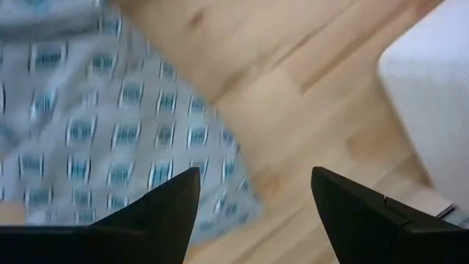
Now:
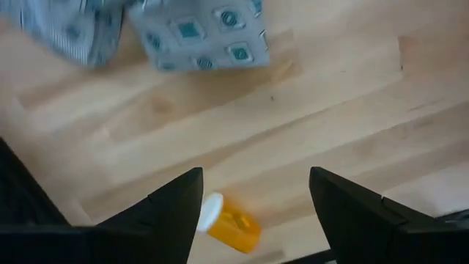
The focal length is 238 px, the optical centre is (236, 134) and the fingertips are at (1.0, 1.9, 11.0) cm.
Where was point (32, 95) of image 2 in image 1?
out of view
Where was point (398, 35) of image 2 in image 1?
[343, 140]
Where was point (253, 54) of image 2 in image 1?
[245, 210]
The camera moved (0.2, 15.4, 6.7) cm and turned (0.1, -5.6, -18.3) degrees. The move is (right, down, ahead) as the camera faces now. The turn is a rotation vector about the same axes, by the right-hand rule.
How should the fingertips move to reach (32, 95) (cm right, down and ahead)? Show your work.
In image 1: out of view, so can't triangulate
Depth ≈ 24.6 cm
Right of the camera ≈ -21.4 cm
Down from the camera ≈ -4.0 cm
Offset = (right, down, depth) − fingertips = (-21.4, -4.0, 24.6) − (1.0, 1.9, 11.0) = (-22.4, -5.9, 13.6) cm
Would the fingertips close on that exact spot? no
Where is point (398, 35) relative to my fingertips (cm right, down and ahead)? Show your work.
In image 1: (343, 140)
Lens distortion: small
Corrected for the turn = (343, 140) rotated by (-0.1, 5.6, 18.3) degrees = (364, 179)
Parallax in y = 179 − 35 = 144 px
Pixels from centre = 179 − 134 = 45 px
Depth = (focal length × move down − pixels from centre × move ahead) / parallax = (238 × 15.4 − 45 × 6.7) / 144 = (3665.2 − 301.5) / 144 = 3363.7 / 144 = 23.4 cm
Right of the camera ≈ 16.1 cm
Down from the camera ≈ -9.8 cm
Offset = (right, down, depth) − fingertips = (16.1, -9.8, 23.4) − (1.0, 1.9, 11.0) = (15.1, -11.7, 12.4) cm
Would the fingertips close on that exact spot? no
